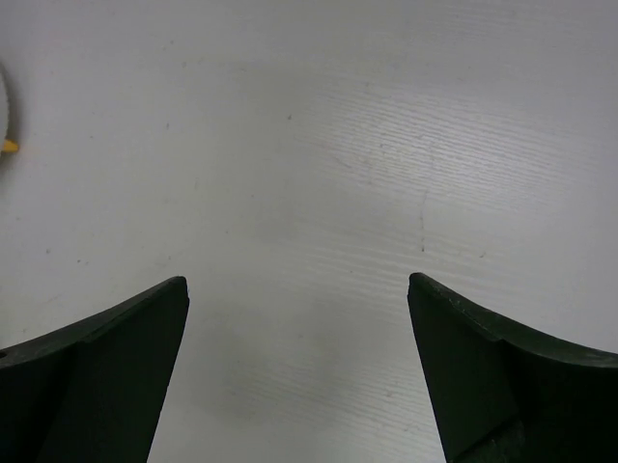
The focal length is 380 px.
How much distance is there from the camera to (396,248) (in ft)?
0.811

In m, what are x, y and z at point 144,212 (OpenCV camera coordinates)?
(-0.118, -0.015, 0.269)

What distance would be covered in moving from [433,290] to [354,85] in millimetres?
172

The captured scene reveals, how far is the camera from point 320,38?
252 mm

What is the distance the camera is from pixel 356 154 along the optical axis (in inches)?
9.82

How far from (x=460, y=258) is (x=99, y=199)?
25.3cm

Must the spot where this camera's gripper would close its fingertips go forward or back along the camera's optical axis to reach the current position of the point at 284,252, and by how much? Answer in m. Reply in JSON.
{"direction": "forward", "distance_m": 0.107}

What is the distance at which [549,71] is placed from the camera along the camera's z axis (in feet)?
0.767

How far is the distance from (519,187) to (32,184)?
341 millimetres

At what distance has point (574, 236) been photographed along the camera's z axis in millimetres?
233

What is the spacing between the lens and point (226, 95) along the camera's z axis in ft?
0.855

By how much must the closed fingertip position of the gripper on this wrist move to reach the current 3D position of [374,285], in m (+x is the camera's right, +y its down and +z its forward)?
(0.046, 0.014, 0.100)

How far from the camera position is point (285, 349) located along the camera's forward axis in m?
0.257

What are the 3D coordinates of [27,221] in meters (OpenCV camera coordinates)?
(-0.212, -0.010, 0.282)

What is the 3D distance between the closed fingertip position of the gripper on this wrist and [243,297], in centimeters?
12.1

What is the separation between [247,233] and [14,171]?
187 mm

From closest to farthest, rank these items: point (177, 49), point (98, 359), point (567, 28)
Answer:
point (98, 359)
point (567, 28)
point (177, 49)

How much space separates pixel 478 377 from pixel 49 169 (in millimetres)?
312

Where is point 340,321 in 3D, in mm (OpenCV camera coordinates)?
(19, 58, 252)

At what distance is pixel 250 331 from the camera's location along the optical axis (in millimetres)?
260

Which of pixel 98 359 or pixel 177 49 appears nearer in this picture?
pixel 98 359

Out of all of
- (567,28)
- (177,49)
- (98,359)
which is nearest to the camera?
(98,359)

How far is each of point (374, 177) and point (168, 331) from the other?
0.541 feet

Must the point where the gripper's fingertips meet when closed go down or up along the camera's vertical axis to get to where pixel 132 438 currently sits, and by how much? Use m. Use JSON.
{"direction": "down", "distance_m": 0.037}

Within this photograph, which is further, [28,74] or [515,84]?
[28,74]

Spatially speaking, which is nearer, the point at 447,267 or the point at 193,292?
the point at 447,267

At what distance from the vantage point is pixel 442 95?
24.2 cm
